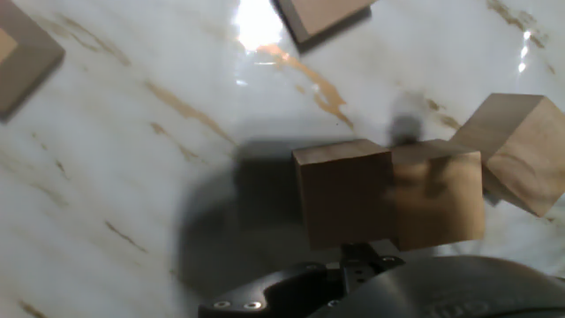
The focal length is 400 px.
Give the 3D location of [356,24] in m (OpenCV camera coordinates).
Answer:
(0.050, -0.099, 0.292)

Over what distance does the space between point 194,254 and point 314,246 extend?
0.108m

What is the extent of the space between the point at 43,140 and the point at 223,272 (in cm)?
16.5

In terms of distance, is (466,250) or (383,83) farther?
(466,250)

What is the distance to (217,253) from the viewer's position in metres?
0.315

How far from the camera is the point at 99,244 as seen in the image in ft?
1.002

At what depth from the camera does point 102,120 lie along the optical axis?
11.42 inches

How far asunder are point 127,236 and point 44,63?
0.443ft

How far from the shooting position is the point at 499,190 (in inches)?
10.88

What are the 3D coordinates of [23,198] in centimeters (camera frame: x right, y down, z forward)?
(-19.5, 2.8, 29.5)

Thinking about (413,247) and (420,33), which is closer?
(413,247)

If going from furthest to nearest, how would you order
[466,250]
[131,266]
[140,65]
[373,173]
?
[466,250]
[131,266]
[140,65]
[373,173]

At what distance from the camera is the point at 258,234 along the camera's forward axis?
1.033 feet

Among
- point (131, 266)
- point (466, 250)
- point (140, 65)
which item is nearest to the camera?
point (140, 65)

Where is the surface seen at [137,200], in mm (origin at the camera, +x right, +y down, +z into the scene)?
(-114, 30, 302)

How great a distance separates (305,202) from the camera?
253mm

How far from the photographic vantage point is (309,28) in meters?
0.232

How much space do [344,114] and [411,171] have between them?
0.240 ft

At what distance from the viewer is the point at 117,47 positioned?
0.926 feet

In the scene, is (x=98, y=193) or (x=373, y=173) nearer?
(x=373, y=173)

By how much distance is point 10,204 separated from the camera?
295 millimetres

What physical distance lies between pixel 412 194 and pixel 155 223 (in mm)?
190

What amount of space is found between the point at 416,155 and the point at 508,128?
0.060m
